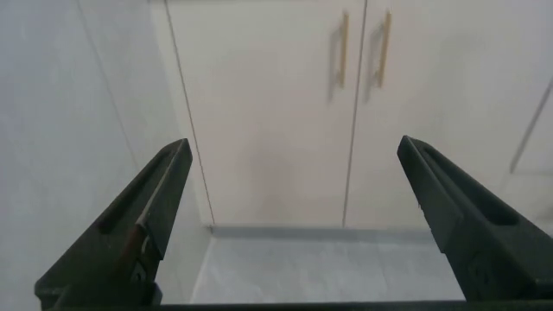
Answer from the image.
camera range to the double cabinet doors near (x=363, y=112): 65.7 centimetres
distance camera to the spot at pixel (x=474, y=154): 69.3 centimetres
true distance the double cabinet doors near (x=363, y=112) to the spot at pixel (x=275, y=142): 22.4 centimetres
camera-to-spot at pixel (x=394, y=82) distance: 61.5 centimetres
